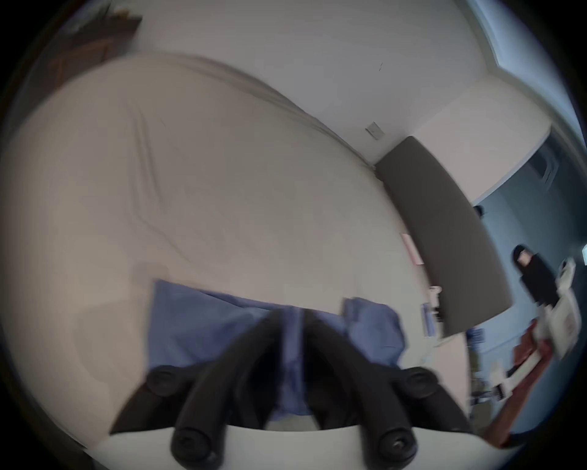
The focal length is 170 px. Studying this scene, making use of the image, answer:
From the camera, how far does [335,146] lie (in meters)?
0.949

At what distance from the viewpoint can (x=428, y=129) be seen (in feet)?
3.373

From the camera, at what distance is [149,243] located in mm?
172

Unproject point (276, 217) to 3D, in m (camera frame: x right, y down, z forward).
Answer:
(-0.034, -0.035, 0.336)

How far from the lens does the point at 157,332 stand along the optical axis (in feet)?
0.410

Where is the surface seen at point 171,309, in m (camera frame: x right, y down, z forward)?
(-0.133, 0.080, 0.147)

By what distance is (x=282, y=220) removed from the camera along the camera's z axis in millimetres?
340

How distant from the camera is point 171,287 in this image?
0.529ft

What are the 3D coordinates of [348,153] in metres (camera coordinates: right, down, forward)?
(0.370, -0.558, 1.062)

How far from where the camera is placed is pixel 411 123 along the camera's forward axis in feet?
3.534

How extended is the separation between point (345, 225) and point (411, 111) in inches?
55.02

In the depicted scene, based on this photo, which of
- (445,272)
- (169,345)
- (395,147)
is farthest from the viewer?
(395,147)

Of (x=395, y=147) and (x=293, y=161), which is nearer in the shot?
(x=293, y=161)

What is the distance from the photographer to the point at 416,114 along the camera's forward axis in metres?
0.997

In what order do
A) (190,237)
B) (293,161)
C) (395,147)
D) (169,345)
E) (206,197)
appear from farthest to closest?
(395,147) → (293,161) → (206,197) → (190,237) → (169,345)

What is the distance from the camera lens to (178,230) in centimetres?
20.6

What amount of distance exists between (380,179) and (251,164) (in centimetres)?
135.0

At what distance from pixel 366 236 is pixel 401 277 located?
245 millimetres

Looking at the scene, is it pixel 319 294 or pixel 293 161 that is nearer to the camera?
pixel 319 294

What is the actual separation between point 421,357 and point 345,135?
1.503 m

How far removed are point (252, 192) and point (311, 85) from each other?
1.085 metres

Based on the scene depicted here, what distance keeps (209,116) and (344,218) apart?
0.494 meters

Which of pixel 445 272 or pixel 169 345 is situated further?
pixel 445 272
